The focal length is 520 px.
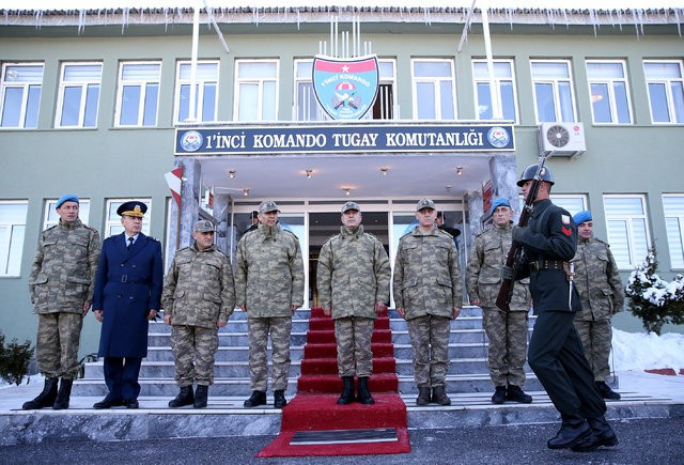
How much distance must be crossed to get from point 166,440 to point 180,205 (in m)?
4.27

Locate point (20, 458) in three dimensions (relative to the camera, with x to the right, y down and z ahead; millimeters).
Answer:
(-2294, 1611, 3689)

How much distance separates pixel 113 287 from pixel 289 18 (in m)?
8.31

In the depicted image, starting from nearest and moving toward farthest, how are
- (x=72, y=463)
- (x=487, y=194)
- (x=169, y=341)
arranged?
(x=72, y=463)
(x=169, y=341)
(x=487, y=194)

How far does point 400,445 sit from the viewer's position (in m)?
3.62

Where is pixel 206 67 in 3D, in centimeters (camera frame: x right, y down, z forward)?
(-307, -373, 1172)

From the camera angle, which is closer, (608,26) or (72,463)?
(72,463)

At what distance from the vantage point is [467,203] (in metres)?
10.5

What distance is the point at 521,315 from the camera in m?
4.89

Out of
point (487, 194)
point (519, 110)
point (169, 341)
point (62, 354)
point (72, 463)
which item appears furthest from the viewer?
point (519, 110)

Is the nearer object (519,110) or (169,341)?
(169,341)

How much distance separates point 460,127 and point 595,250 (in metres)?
3.17

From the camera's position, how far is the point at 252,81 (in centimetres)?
1163

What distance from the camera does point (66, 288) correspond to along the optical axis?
4.73 meters

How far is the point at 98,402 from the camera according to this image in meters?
4.70

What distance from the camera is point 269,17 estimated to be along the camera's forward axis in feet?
36.8

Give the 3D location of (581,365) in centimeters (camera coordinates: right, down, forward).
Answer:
(161, 89, 347)

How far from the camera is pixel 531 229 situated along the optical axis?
3695mm

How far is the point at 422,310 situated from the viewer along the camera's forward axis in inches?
187

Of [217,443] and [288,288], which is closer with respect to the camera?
[217,443]

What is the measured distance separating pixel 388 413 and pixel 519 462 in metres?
1.29

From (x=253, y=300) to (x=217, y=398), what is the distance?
1245 mm

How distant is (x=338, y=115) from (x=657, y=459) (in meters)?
6.53
